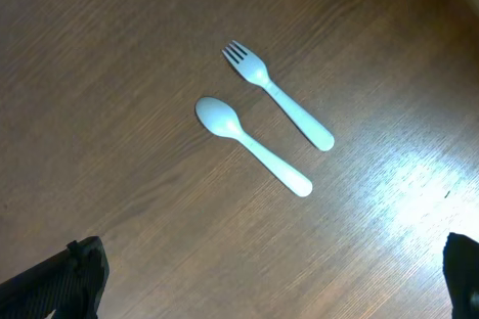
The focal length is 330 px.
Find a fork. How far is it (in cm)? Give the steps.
Location: (243, 58)
Endpoints: (228, 44), (331, 147)
Size in pixels = sqrt((331 - 228)**2 + (147 - 44)**2) = 146 px
True size ~ 16.0 cm
Depth = focal length * true size / size in pixels = 330 * 16.0 / 146 = 36.2 cm
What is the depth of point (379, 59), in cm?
37.7
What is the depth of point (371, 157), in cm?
38.8
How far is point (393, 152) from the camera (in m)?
0.390
